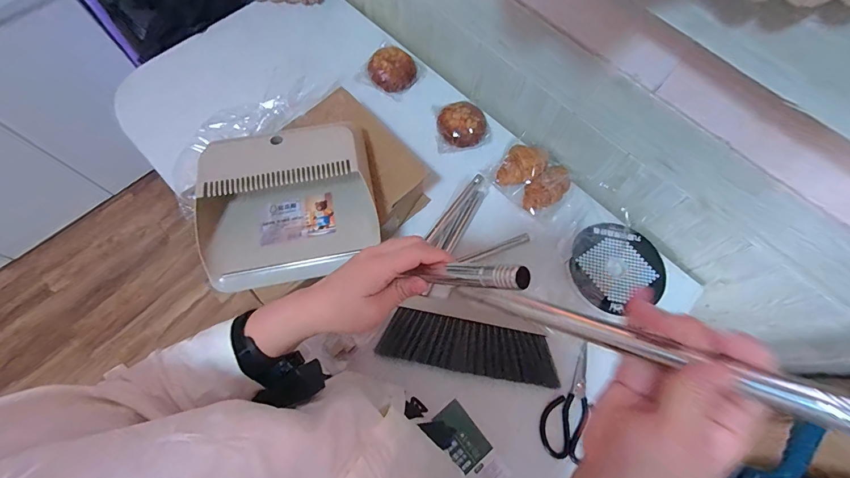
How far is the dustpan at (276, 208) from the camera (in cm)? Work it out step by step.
Endpoints: (195, 223), (373, 190)
Physical span ~ 28.8 cm
Apparent span = sqrt((373 - 195)**2 + (223 - 190)**2) = 181 px
Focal length ~ 370 px
Distance = focal length * physical span / apparent span = 370 * 28.8 / 181 = 58.9 cm
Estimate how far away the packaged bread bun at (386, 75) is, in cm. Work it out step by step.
Endpoints: (369, 56), (411, 87)
Physical span ~ 11.6 cm
Apparent span = sqrt((411 - 369)**2 + (87 - 56)**2) = 52 px
Distance = focal length * physical span / apparent span = 370 * 11.6 / 52 = 82.5 cm
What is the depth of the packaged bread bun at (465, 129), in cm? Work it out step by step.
Endpoints: (436, 127), (489, 127)
Physical span ~ 11.1 cm
Apparent span = 489 - 436 = 53 px
Distance = focal length * physical span / apparent span = 370 * 11.1 / 53 = 77.5 cm
